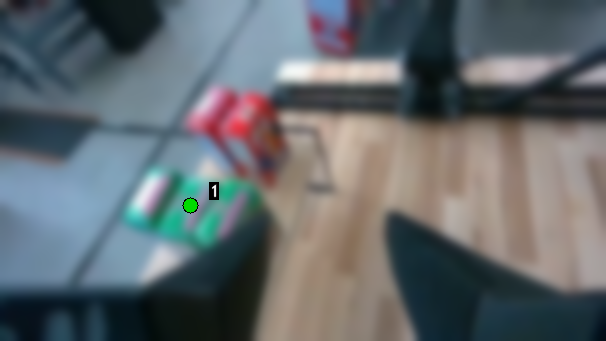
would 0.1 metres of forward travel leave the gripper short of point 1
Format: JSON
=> {"answer": true}
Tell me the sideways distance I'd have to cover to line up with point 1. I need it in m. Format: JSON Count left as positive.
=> {"left_m": 0.132}
